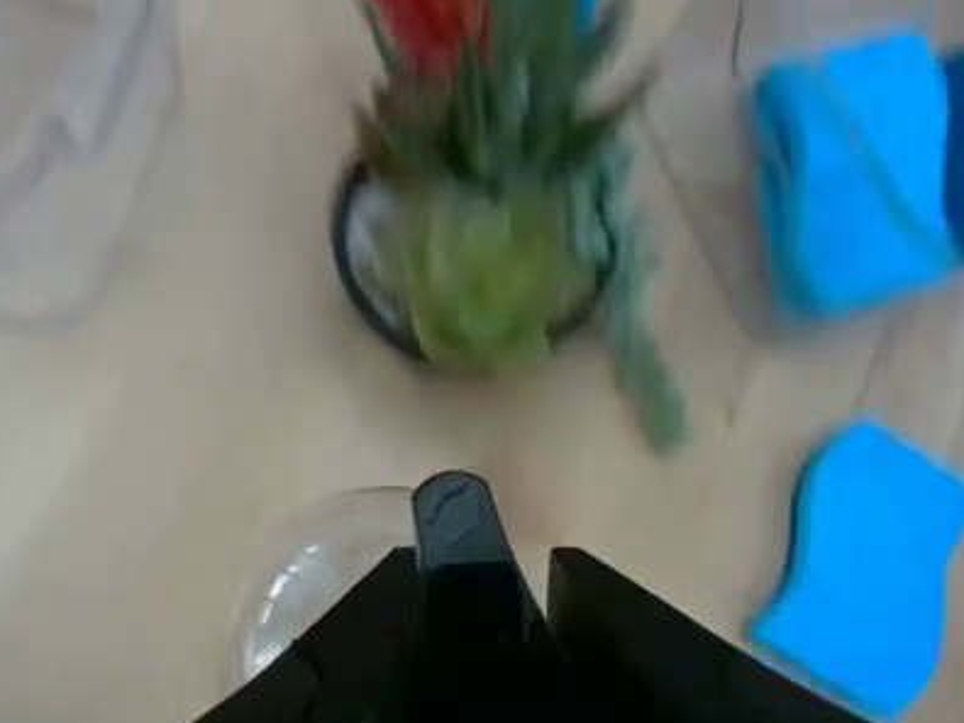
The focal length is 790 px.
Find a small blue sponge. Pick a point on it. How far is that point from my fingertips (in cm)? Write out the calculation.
Where the fingertips would meet: at (460, 584), depth ≈ 11.0 cm
Small blue sponge: at (850, 624), depth ≈ 30.1 cm
Forward = object depth − fingertip depth = 30.1 − 11.0 = 19.1 cm
Right of the fingertips ≈ 16.8 cm
Down from the fingertips ≈ 4.9 cm
Total distance = √(forward² + right² + down²) = √(19.1² + 16.8² + 4.9²) = 25.9 cm
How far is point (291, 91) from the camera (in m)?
0.348
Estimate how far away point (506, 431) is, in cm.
32.0
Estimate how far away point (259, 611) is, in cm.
29.3
